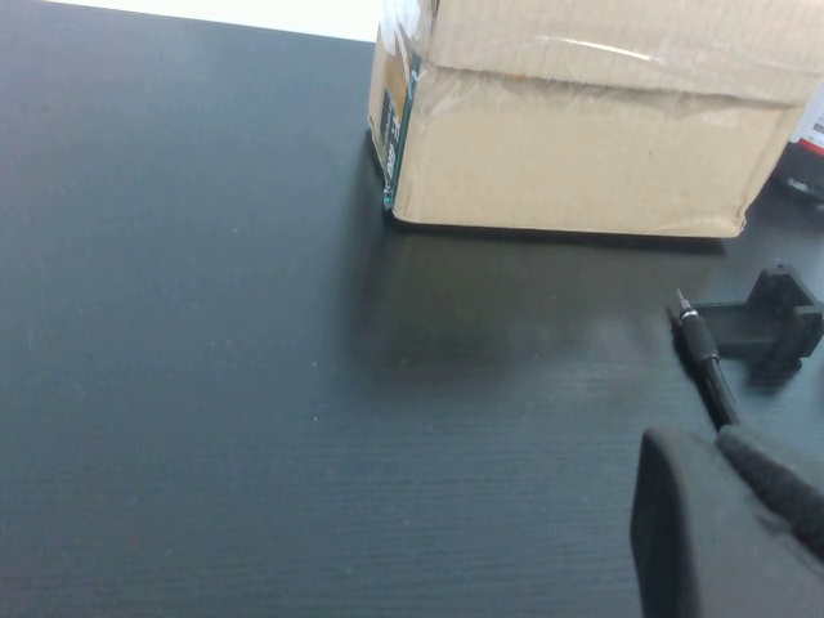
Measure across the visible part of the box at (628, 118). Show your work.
Actual span ≈ 22.3 cm
Opposite edges: (370, 118), (797, 118)
Apparent span = 797 - 370 = 427 px
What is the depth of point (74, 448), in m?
0.266
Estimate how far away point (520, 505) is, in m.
0.280
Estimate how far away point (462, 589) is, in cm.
25.1
